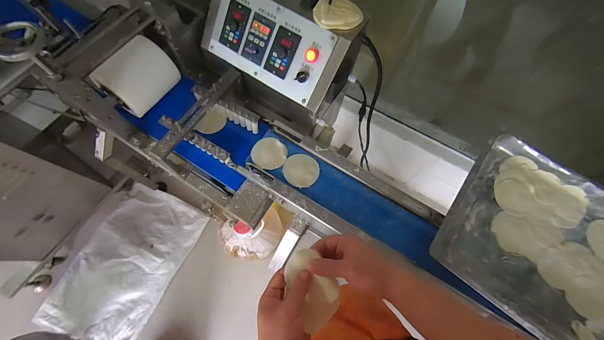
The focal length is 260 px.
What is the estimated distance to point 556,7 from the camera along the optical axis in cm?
113.7

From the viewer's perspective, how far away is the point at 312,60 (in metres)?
0.564

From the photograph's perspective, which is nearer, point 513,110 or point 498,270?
point 498,270

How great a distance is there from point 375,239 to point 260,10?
1.842ft

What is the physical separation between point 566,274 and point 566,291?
0.035 metres

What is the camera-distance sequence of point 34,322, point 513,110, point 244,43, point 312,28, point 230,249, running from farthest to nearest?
point 513,110 → point 34,322 → point 230,249 → point 244,43 → point 312,28

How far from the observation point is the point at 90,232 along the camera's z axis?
1.294m

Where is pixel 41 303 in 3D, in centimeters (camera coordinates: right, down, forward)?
(-120.2, 61.6, 120.4)

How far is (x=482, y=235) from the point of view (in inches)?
23.45

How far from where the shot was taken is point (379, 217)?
1.997 ft

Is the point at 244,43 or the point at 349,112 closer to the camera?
the point at 244,43

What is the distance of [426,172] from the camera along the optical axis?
125.8 centimetres

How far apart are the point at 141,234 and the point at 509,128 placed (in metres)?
2.105

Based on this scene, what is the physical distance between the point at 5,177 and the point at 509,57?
218.0 centimetres

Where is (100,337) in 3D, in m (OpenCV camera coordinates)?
(-0.886, 0.735, 1.149)

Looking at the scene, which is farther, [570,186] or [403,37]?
[403,37]

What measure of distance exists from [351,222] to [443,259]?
19.6 centimetres

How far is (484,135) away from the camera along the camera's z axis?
4.865 feet

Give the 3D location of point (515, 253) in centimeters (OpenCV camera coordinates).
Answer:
(47.6, 18.6, 58.2)

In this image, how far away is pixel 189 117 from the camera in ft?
1.940

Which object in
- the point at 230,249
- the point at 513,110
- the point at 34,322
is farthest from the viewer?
the point at 513,110

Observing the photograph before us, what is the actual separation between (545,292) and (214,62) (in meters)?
0.950

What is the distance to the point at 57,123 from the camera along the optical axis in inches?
52.98
